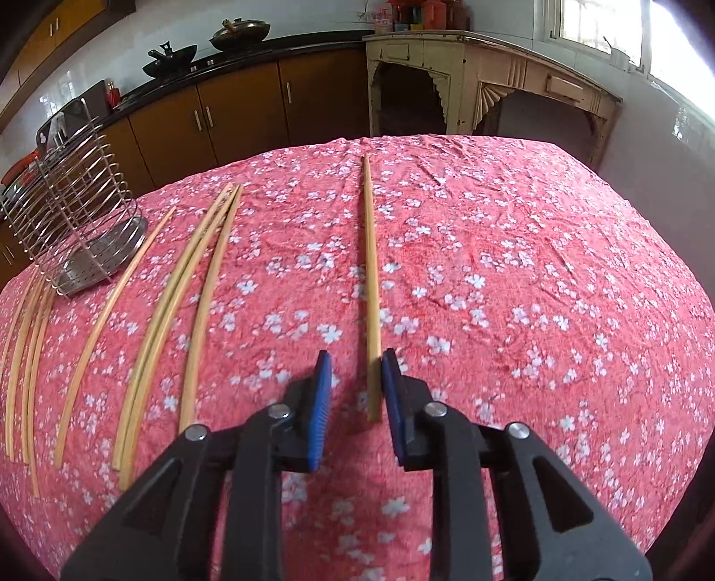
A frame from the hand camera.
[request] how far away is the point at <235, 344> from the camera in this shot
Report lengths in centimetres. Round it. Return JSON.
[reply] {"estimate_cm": 13}
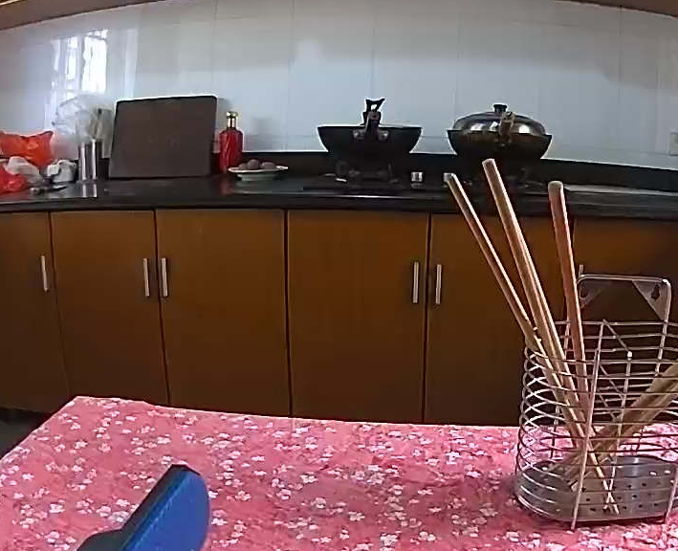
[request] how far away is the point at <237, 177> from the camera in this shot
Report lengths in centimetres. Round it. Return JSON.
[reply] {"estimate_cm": 187}
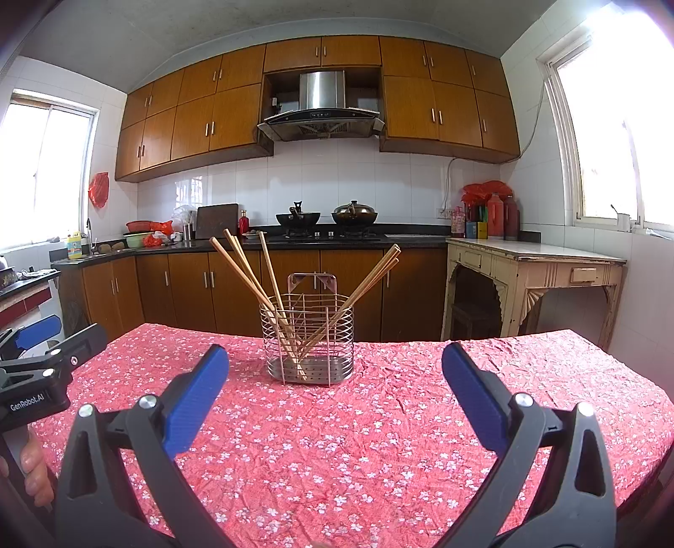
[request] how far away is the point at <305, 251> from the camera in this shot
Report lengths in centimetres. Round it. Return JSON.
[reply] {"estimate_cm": 148}
